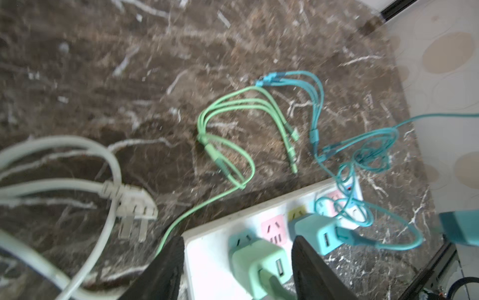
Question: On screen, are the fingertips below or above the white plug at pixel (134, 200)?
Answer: In the shot, the fingertips are below the white plug at pixel (134, 200).

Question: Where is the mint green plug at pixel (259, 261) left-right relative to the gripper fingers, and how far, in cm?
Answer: Probably 1.8 cm right.

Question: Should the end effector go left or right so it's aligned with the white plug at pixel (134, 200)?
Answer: Left, that's it.

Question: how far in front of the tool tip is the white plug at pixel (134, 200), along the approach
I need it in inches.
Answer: About 1.9 in.

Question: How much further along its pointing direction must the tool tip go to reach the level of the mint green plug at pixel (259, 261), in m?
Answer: 0.021 m along the approach axis.

